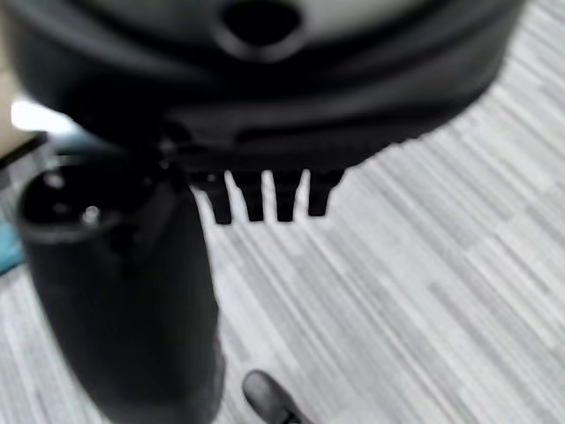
- Tell me how far into the scene the surface at (x=340, y=66) sits, measured from the camera. Answer in a sentence.
- It's about 4.9 centimetres away.
- What is the distance between the camera and the surface at (x=280, y=284)? Tell me briefly.
- Roughly 59.5 centimetres.
- Checking: how far is the surface at (x=345, y=133) from my camera right now? Tell me briefly.
- Around 6.6 centimetres.
- Which is nearer to us in this shot, the surface at (x=424, y=342) or the surface at (x=224, y=136)? Tell me briefly.
- The surface at (x=224, y=136), it seems.
- Now find how far the surface at (x=345, y=133) is from the surface at (x=224, y=136). Tell me briefly.
- 2.9 centimetres or so.
- What's the distance to the surface at (x=224, y=246) from the camera position? Answer in a sentence.
- It's 63.1 centimetres away.
